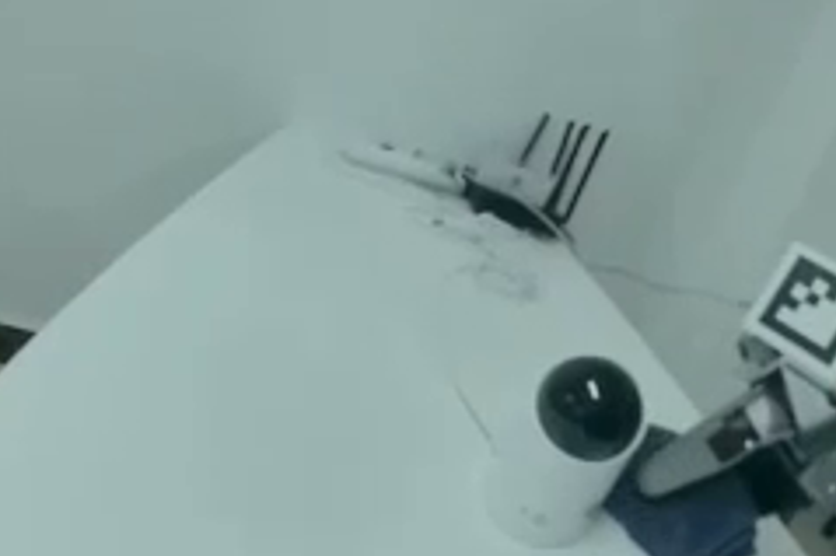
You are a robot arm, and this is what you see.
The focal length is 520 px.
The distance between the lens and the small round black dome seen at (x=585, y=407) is 26.2 centimetres.
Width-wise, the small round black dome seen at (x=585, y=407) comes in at 5.2 centimetres.
